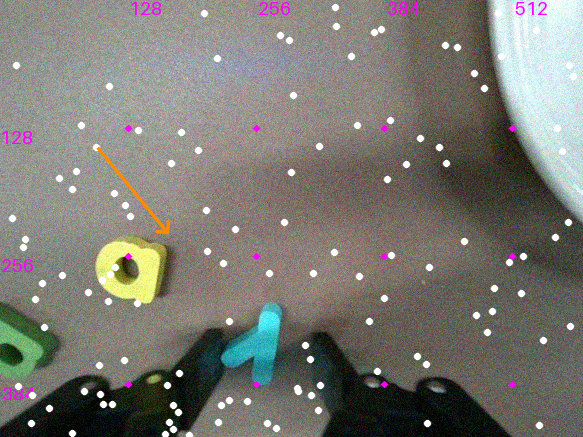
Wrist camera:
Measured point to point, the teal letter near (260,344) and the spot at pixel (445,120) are 11.3 centimetres apart.
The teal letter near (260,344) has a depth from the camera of 14.5 centimetres.
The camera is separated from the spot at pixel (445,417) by 9.4 centimetres.
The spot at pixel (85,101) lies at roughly 13.3 centimetres from the camera.
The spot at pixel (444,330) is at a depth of 14.8 centimetres.
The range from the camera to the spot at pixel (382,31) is 12.2 centimetres.
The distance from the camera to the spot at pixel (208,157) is 13.6 centimetres.
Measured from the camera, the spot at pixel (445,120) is 12.7 centimetres away.
